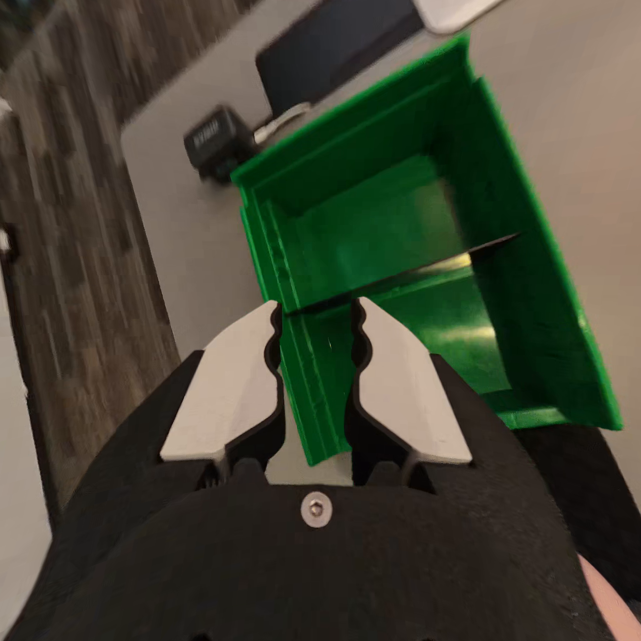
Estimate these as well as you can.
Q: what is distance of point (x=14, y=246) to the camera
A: Depth: 196.1 centimetres.
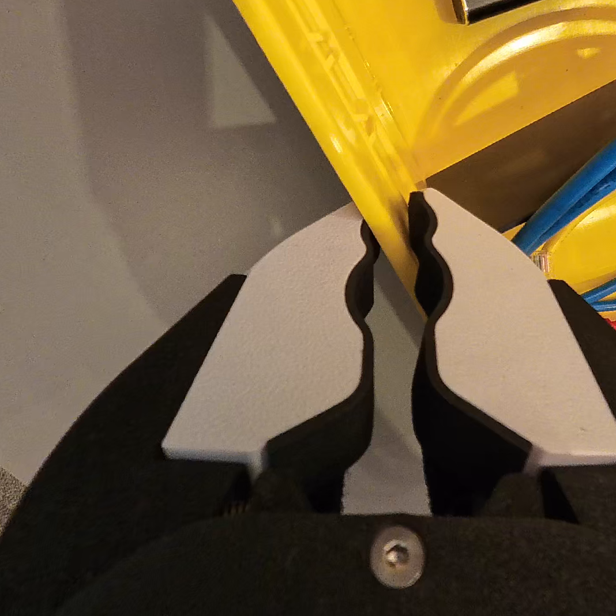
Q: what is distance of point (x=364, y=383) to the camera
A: Depth: 7.5 centimetres.
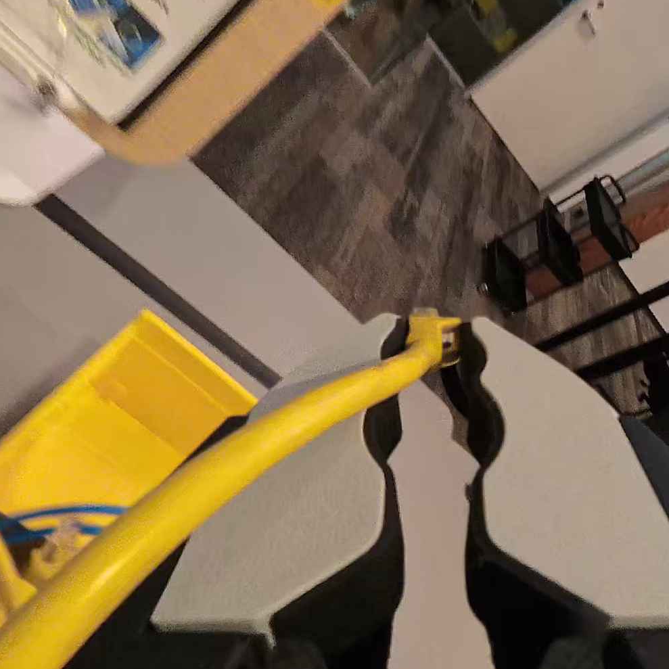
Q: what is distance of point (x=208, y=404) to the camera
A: Depth: 44.3 centimetres.
